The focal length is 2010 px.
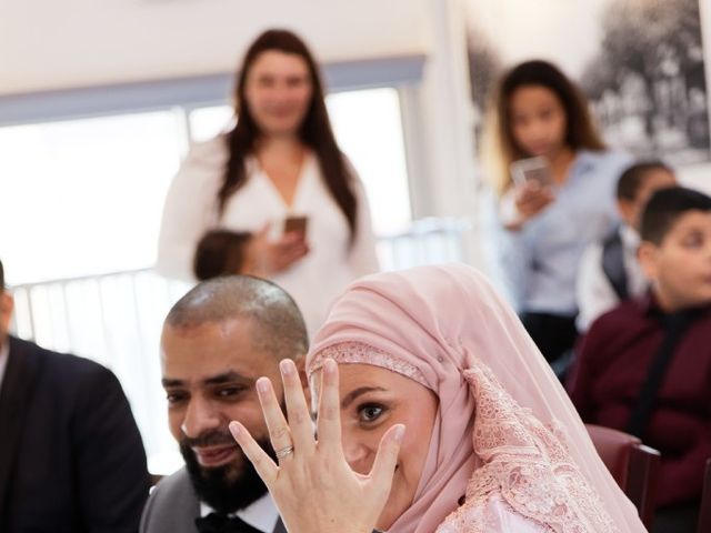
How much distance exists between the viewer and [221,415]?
353 centimetres

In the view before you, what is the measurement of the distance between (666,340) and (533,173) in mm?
1868

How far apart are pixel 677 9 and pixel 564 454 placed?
6.07m

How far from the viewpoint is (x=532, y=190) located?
280 inches

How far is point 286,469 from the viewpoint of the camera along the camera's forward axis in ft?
8.10

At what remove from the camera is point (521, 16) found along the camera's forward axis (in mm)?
9720

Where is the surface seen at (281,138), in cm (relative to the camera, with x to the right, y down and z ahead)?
(-24, -42, 657)

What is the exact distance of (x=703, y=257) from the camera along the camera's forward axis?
18.1 feet

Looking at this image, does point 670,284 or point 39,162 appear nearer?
point 670,284

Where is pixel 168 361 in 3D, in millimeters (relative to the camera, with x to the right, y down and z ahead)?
(-336, 171, 3601)

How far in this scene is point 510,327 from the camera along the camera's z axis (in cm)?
291

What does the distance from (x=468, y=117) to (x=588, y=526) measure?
7614mm

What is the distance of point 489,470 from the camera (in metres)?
2.68

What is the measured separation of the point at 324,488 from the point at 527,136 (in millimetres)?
5044

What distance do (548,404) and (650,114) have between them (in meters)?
6.16

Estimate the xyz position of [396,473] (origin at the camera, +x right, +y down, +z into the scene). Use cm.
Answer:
(6, 29, 279)

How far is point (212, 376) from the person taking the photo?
3.54 m

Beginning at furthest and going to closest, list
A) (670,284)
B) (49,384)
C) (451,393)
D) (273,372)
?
(670,284) → (49,384) → (273,372) → (451,393)

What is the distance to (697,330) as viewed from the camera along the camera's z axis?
208 inches

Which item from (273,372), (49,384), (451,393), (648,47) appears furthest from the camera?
(648,47)

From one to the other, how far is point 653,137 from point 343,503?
261 inches

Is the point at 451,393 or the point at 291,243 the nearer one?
the point at 451,393

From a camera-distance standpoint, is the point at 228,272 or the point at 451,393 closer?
the point at 451,393
